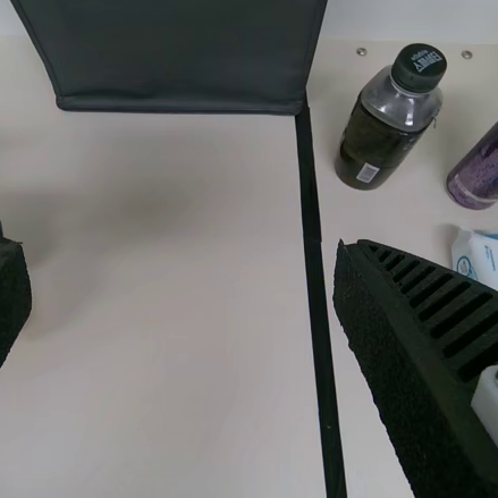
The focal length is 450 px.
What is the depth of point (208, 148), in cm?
52.8
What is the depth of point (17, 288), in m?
0.106
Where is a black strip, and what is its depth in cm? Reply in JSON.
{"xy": [332, 458], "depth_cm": 38.9}
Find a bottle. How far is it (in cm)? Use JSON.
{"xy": [401, 101], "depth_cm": 39.1}
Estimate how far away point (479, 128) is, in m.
0.553
